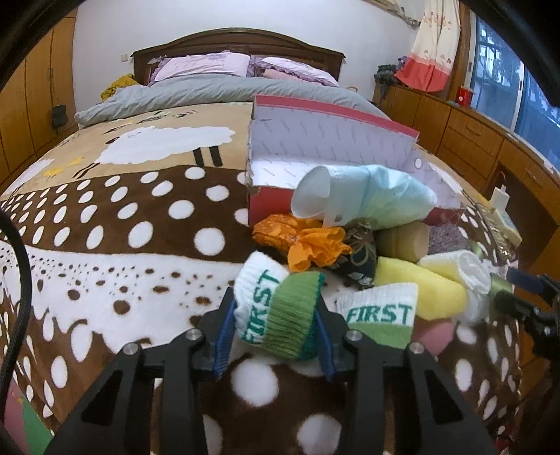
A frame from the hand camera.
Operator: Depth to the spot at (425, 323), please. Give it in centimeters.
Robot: 10.3 cm
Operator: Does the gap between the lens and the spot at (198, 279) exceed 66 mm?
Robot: yes
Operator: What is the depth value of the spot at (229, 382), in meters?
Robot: 0.099 m
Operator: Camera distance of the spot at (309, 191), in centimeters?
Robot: 13.5 cm
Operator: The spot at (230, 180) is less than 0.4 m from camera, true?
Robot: yes
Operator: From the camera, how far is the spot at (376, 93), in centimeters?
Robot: 173.2 cm
